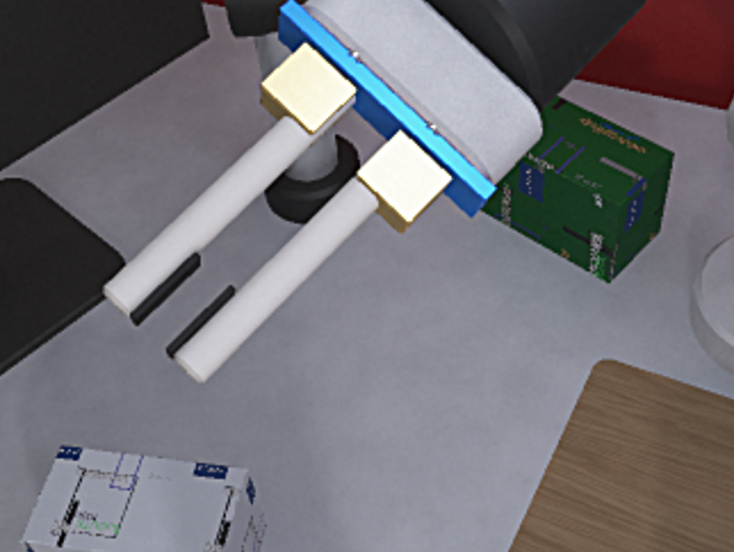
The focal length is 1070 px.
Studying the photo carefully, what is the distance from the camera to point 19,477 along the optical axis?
716 mm

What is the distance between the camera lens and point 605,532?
651 mm

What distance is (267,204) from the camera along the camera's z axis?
0.860m

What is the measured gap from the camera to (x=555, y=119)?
78.2 centimetres

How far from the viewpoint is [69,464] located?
634 mm

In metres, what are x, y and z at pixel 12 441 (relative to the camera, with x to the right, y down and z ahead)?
(-0.243, 0.114, 0.737)

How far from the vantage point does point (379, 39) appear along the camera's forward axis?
34.6 cm

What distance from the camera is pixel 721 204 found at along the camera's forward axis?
0.825 metres

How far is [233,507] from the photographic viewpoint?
0.604 m

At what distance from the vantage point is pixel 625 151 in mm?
754
